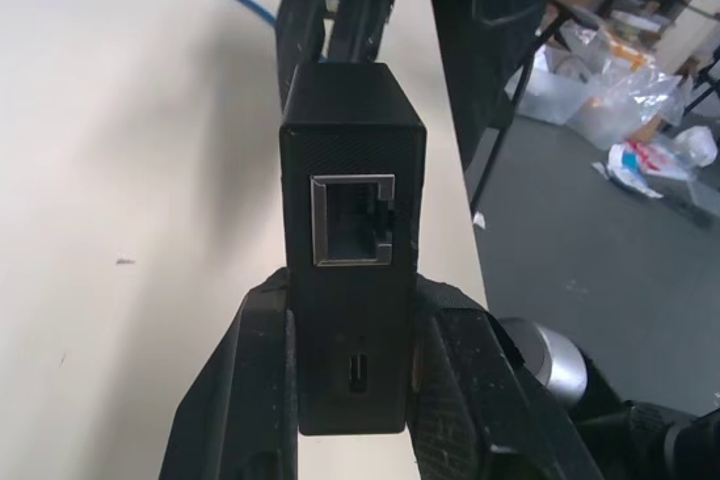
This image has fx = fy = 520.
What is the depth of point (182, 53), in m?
0.322
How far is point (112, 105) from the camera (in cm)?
26.6
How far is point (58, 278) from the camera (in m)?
0.190
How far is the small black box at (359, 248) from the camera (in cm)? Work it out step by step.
Real span ≈ 2.0 cm
Edges: (286, 248), (416, 248)
Span in the image = 416 - 286 = 130 px
Distance from the camera = focal length × real span / span in the image = 520 × 2.0 / 130 = 8.0 cm
